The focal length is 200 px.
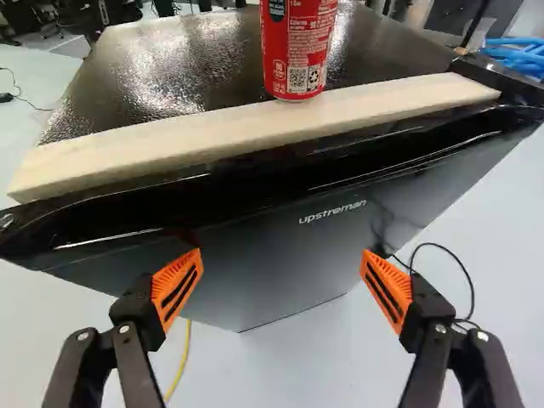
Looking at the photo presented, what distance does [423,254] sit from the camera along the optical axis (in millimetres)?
959

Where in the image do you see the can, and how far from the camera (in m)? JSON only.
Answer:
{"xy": [298, 47], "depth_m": 0.149}

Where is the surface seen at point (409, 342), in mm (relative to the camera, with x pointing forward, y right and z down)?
(115, 74, 74)

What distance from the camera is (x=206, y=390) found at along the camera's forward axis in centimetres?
67.1

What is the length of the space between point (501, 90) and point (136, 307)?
36.3cm

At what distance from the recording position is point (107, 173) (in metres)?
0.14

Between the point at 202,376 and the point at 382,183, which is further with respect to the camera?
the point at 202,376

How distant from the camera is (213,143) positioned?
157mm

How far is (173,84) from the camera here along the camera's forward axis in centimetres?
21.9

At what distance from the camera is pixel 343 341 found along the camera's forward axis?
762 mm

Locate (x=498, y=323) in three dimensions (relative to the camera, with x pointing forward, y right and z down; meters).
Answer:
(0.794, 0.886, 0.449)

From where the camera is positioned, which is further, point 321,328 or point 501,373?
point 321,328

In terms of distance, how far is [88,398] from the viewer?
0.09 metres

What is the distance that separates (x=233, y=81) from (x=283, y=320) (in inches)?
31.67

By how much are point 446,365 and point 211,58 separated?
1.156 ft

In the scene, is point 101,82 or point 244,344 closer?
point 101,82

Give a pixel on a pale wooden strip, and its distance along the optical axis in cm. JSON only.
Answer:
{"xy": [204, 133], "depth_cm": 16.4}

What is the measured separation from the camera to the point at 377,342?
76.2 cm

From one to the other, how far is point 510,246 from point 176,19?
1554 millimetres
